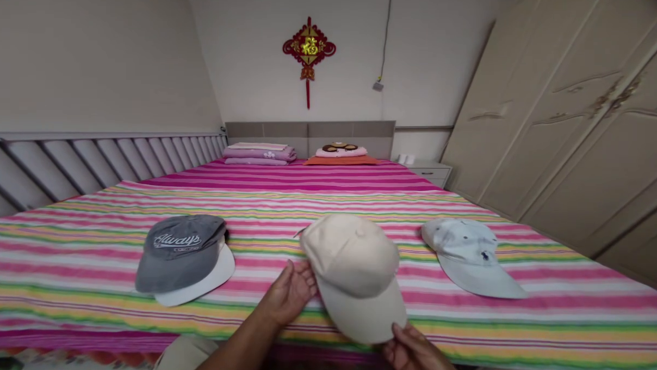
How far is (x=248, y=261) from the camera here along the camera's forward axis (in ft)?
1.455

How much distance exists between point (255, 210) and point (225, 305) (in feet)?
1.470

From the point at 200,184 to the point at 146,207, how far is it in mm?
340

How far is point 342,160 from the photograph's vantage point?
5.721ft

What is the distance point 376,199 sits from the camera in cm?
89.5

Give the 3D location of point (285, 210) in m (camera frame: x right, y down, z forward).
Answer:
(-0.190, 0.150, 0.726)

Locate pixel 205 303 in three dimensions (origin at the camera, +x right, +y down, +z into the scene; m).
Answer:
(-0.268, 0.342, 0.338)

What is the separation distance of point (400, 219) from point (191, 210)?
902 millimetres

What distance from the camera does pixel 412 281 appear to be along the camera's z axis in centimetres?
41.2

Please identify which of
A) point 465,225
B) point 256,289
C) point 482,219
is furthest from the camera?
point 482,219

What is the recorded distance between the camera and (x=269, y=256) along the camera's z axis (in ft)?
1.546

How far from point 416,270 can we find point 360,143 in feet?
6.318

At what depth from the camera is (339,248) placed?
273mm

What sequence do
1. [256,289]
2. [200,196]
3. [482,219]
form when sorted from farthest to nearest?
1. [200,196]
2. [482,219]
3. [256,289]

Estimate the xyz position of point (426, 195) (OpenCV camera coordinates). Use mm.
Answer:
(529, 79, 970)

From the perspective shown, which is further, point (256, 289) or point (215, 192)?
point (215, 192)

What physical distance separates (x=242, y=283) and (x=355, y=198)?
66.8 cm

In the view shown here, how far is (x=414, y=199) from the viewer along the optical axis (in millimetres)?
916

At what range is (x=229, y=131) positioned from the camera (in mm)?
2134

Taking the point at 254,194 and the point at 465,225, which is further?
the point at 254,194

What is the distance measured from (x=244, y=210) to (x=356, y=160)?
4.238 feet

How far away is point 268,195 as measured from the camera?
35.43 inches

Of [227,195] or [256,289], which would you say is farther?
[227,195]
